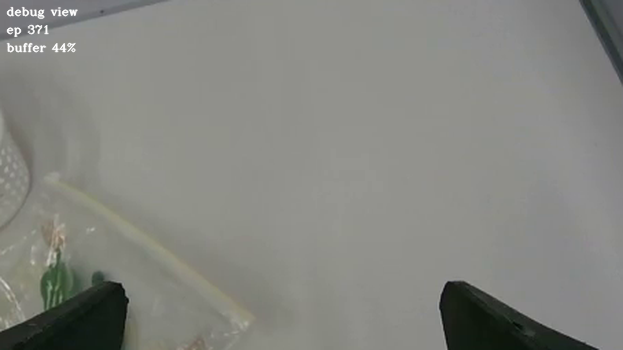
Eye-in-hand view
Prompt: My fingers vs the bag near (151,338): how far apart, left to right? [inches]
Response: Left: 4.7 inches.

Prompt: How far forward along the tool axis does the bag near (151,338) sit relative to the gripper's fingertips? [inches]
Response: 5.4 inches.

